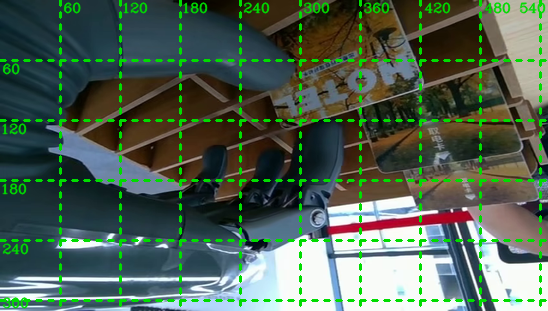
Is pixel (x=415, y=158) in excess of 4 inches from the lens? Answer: no
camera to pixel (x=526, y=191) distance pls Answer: The depth is 2.9 inches.
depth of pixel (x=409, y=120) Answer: Estimated at 2.8 inches.
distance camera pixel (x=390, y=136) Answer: Maybe 2.9 inches.
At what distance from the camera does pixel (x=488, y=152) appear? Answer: 2.5 inches, roughly.
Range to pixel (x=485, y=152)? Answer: I'd say 2.5 inches.
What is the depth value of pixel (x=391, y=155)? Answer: Pixel (x=391, y=155) sits about 2.9 inches away.
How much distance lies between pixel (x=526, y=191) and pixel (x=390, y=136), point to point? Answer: They're about 1.6 inches apart.
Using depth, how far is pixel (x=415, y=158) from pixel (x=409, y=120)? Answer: About 0.4 inches, straight-line.
